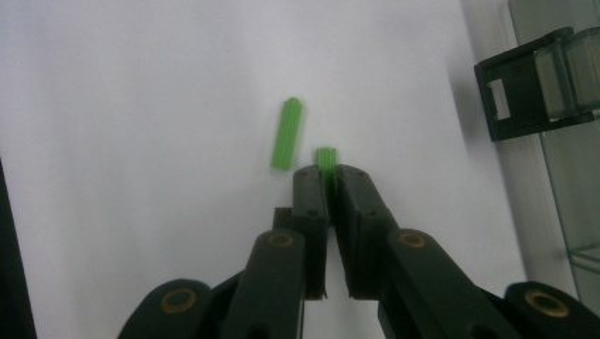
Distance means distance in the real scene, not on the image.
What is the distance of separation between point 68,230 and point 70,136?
0.03m

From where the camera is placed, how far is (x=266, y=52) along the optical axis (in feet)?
0.36

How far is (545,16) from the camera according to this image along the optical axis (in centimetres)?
10.9

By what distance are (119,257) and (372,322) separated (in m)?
0.09

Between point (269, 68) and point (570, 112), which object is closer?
point (570, 112)

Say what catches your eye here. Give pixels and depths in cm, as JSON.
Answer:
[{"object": "green peg", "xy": [326, 157], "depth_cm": 10.9}]

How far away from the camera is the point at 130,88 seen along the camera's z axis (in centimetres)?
11.0

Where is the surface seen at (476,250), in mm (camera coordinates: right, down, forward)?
(63, 29, 109)

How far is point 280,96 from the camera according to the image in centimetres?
11.0

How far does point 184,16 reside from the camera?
110 millimetres

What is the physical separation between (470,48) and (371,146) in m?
0.05

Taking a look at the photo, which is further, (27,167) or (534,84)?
(27,167)

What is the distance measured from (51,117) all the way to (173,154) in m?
0.05

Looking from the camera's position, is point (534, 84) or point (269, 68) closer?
point (534, 84)

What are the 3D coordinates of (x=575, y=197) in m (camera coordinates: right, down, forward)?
(0.095, 0.010, 0.106)

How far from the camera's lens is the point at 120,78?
110 mm

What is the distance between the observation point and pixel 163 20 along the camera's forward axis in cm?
11.0

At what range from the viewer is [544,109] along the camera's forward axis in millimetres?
88
